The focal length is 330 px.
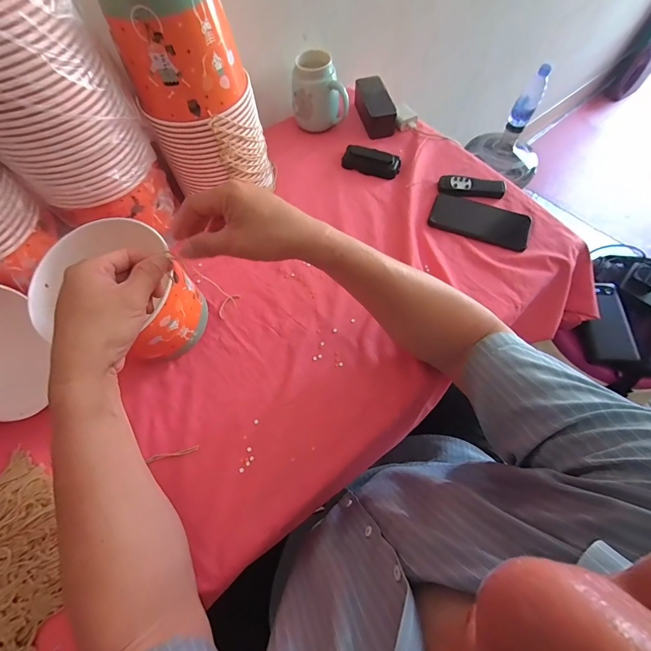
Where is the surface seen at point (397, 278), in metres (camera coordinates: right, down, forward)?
(0.078, -0.050, 0.354)

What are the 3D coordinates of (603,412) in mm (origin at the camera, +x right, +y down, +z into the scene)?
(217, 68, 258)

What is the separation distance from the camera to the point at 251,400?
0.453m

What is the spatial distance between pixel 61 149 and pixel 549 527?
582mm

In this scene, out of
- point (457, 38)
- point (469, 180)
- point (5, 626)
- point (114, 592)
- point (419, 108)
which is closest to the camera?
point (114, 592)

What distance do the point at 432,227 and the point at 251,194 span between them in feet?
1.209

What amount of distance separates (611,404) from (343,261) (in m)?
0.259

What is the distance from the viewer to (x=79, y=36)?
1.097 ft

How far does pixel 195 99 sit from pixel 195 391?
0.385 m

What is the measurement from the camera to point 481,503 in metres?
0.295

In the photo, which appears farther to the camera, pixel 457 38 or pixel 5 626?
pixel 457 38

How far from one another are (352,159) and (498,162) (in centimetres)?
93.1

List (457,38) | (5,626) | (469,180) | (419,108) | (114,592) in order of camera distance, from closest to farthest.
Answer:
1. (114,592)
2. (5,626)
3. (469,180)
4. (457,38)
5. (419,108)

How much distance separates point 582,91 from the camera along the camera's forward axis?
5.802 ft

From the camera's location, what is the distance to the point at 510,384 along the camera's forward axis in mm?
320

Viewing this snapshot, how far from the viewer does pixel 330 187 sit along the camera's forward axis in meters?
0.613

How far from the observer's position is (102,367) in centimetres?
27.8

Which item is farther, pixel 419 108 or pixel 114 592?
pixel 419 108

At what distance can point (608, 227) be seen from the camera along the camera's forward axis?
1609 millimetres

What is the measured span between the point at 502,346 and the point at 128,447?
389 millimetres

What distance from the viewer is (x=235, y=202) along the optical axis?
31.4 centimetres

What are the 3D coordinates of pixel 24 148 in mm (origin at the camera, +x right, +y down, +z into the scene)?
(-325, -191, 357)

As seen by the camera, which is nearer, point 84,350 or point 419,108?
point 84,350
